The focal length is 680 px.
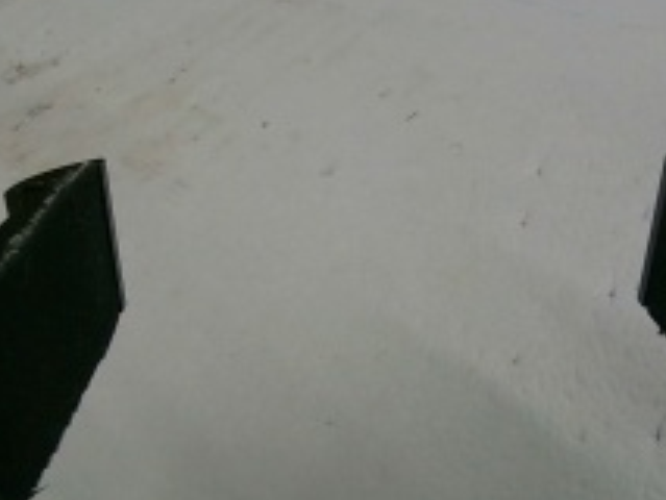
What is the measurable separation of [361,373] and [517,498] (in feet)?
0.127

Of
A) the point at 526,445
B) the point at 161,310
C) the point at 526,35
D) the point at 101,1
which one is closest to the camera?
the point at 526,445

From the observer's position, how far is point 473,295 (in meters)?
0.152

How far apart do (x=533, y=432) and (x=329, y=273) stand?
0.059 metres

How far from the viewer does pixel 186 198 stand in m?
0.187

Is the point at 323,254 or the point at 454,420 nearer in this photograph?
the point at 454,420

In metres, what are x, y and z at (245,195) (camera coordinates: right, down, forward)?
(-0.024, -0.015, 0.185)

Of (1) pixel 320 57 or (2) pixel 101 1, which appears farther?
(2) pixel 101 1

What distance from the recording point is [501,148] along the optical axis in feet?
0.607

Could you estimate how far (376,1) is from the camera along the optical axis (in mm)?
251

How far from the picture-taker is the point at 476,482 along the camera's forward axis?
0.124 metres

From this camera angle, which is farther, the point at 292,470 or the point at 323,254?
the point at 323,254

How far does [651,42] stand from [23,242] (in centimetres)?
20.1

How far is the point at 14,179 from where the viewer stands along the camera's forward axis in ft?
0.663

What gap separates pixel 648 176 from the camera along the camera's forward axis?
17.1 centimetres

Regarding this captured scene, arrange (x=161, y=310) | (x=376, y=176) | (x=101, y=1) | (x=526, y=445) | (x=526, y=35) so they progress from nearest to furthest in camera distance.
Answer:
(x=526, y=445)
(x=161, y=310)
(x=376, y=176)
(x=526, y=35)
(x=101, y=1)

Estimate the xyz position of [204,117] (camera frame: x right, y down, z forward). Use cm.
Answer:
(-4.0, -4.2, 21.3)

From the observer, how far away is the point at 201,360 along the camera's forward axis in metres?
0.149

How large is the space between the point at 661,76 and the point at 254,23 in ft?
0.460

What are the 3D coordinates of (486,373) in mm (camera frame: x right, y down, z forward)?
(31, 25, 139)

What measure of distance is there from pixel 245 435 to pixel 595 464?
66 millimetres

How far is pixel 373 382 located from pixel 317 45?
0.137m

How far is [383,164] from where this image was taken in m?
0.187
